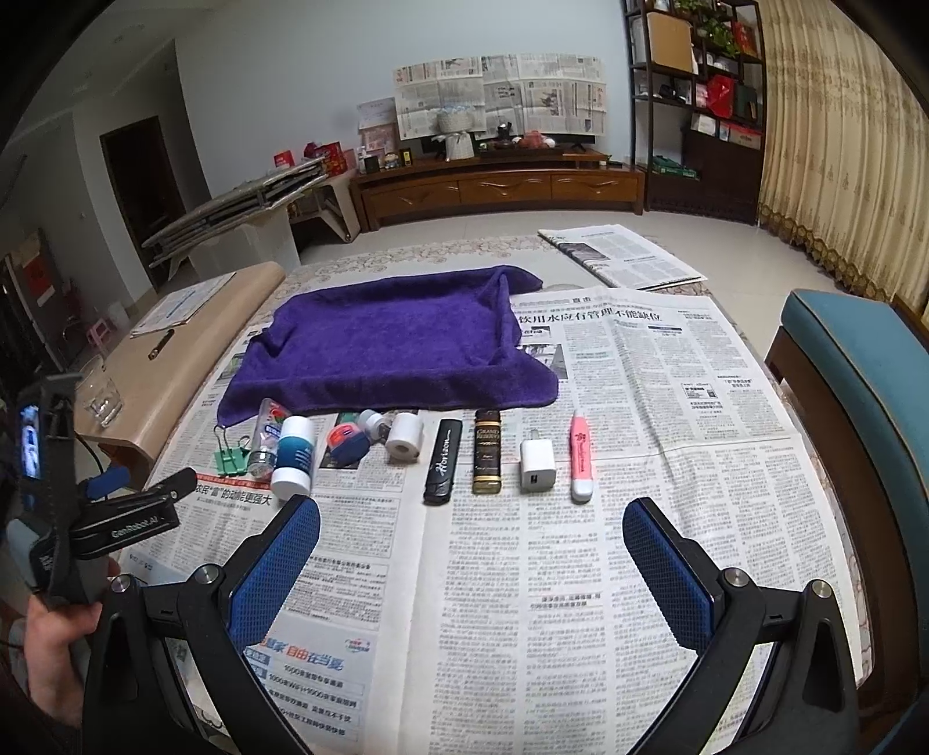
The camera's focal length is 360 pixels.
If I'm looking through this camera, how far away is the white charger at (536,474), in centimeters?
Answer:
25.7 cm
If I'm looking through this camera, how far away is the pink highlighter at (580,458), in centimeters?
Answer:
27.0 cm
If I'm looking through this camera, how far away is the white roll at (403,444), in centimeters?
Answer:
28.9 cm
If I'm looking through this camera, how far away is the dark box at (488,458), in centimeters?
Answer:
28.4 cm
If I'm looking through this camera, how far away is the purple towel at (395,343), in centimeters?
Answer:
41.8 cm
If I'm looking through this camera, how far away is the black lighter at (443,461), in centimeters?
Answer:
28.5 cm
